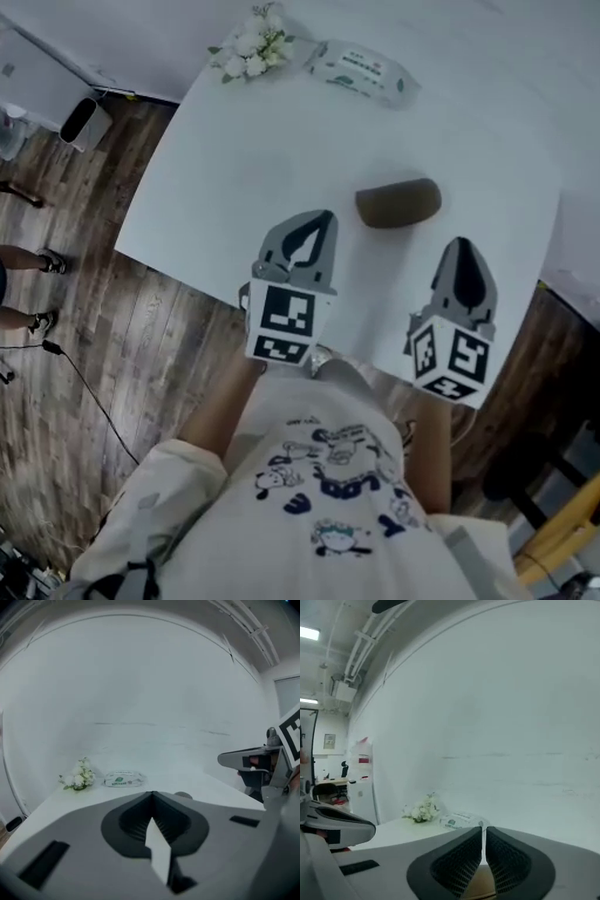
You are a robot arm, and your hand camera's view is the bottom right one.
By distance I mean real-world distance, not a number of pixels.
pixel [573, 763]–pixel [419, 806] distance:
24.1 inches
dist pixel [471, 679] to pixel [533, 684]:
11.5 inches
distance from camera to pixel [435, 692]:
28.1 inches
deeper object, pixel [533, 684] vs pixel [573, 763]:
Pixel [533, 684]
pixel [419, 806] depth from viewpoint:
19.6 inches
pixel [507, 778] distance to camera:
14.9 inches
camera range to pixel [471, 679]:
21.2 inches
